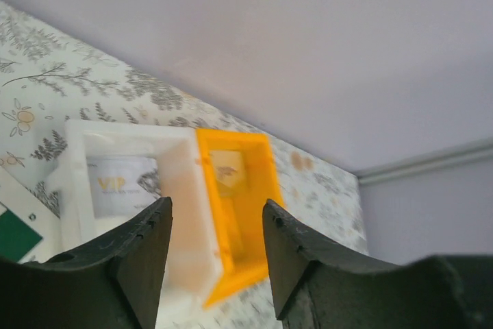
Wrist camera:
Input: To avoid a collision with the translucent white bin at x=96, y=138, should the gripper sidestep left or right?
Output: Right.
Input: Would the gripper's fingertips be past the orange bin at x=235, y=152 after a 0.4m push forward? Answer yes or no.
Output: Yes.
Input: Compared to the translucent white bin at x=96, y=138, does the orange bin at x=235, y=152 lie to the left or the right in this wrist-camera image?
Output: Right.
